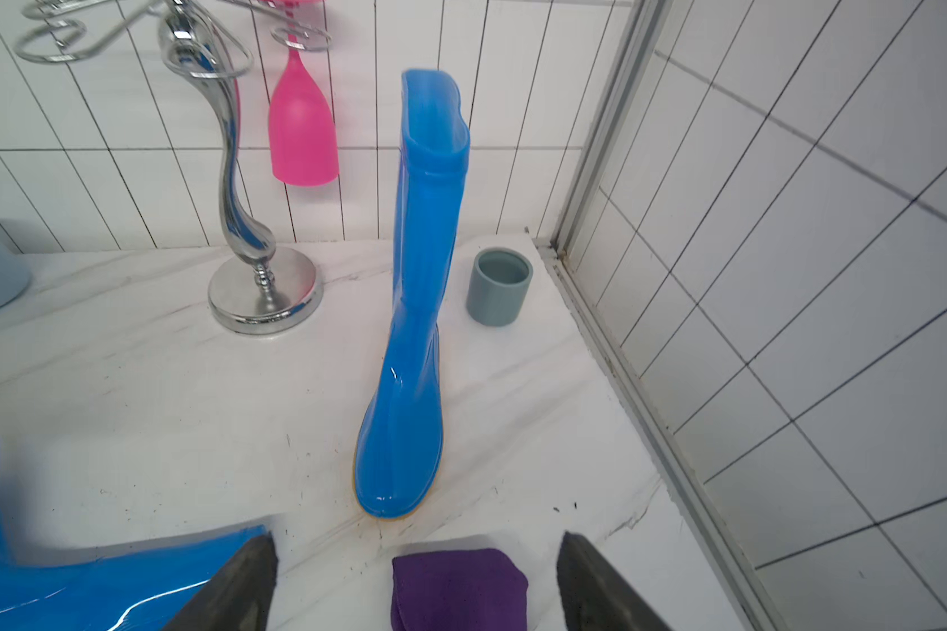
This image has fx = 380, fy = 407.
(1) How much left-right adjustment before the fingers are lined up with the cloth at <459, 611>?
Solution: Right 2.3 centimetres.
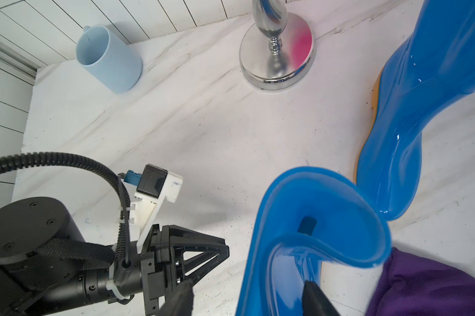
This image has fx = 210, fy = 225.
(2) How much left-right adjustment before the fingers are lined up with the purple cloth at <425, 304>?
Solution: Right 21.2 centimetres.
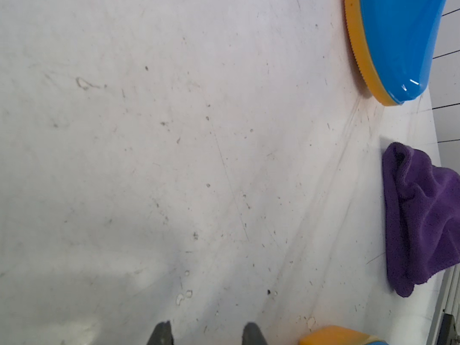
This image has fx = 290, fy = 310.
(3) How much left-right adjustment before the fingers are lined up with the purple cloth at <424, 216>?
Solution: Right 20.8 centimetres.
